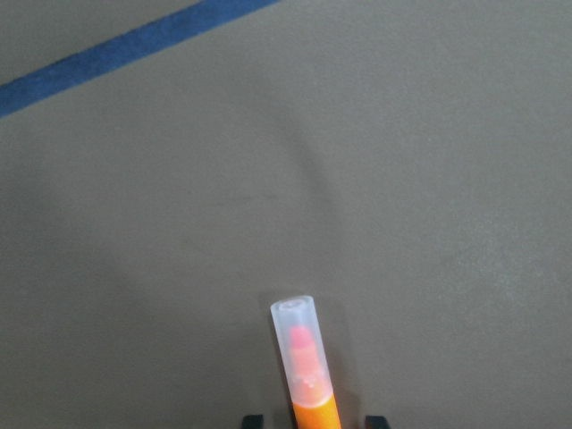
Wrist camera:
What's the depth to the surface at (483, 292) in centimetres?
15.9 cm
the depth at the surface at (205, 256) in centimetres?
15.3 cm
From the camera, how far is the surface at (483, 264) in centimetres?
15.8 cm
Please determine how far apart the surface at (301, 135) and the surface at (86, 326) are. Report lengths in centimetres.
10.6 cm
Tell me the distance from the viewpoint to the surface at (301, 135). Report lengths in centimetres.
15.1 cm
